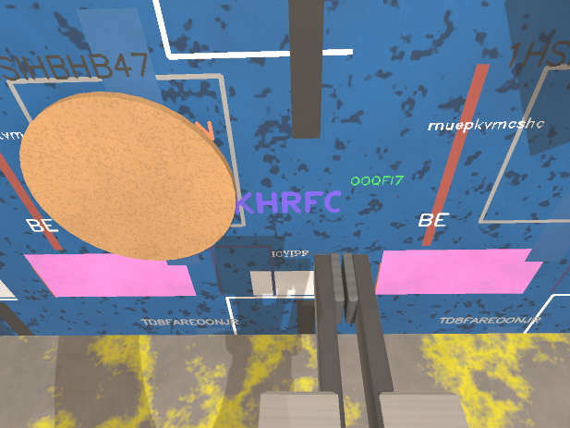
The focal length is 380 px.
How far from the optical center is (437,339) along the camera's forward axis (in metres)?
0.59

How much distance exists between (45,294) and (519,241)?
0.27m

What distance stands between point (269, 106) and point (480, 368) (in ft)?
1.87

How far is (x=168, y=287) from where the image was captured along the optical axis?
8.64 inches

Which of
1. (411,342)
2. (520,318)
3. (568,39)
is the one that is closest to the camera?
(568,39)

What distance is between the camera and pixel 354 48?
127 mm

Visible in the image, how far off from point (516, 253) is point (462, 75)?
0.361 ft

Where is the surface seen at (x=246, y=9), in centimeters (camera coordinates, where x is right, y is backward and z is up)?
(-1.2, -11.9, 6.5)

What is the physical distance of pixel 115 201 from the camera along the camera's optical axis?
170mm

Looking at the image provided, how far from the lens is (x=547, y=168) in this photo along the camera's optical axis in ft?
0.52

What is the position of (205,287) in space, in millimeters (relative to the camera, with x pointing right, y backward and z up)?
(-46, -219, -43)

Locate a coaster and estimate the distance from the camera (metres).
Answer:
[128, 176], 0.160 metres

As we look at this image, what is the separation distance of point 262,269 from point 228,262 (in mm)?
19

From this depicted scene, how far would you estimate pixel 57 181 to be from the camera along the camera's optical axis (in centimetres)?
16.3

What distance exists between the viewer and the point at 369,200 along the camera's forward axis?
172 millimetres

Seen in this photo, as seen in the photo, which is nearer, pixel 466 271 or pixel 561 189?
pixel 561 189

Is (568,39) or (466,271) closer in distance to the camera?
(568,39)

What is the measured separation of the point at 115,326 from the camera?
0.25 m
